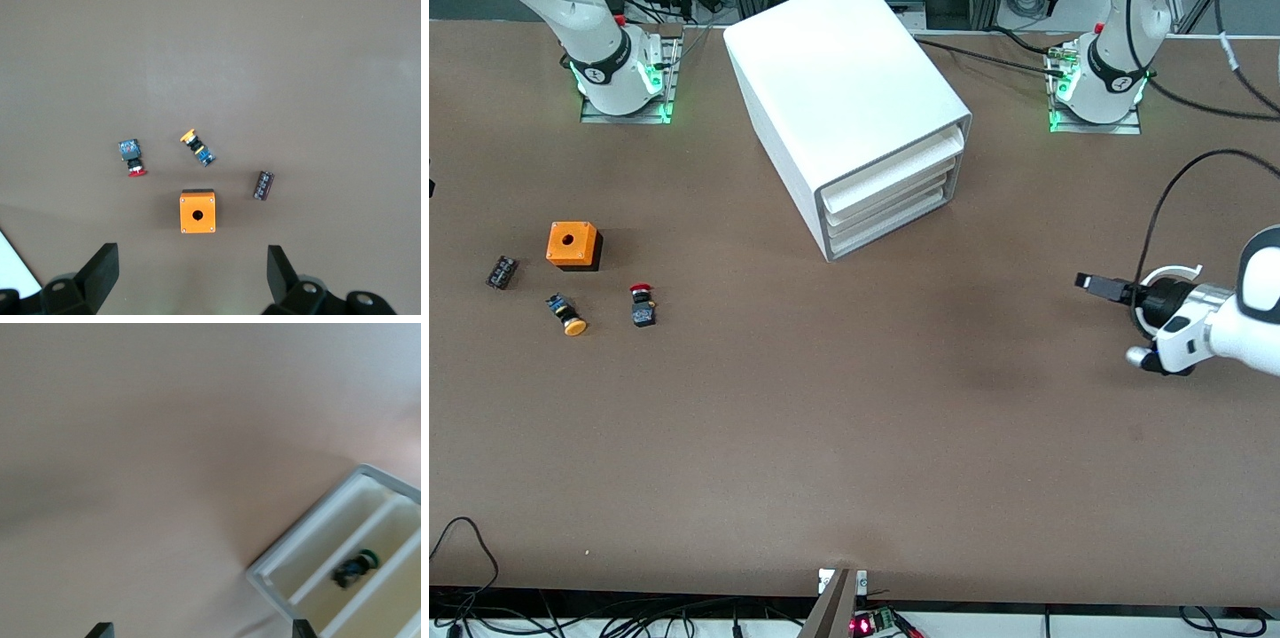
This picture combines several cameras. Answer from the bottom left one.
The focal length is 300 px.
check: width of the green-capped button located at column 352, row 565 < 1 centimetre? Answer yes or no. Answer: no
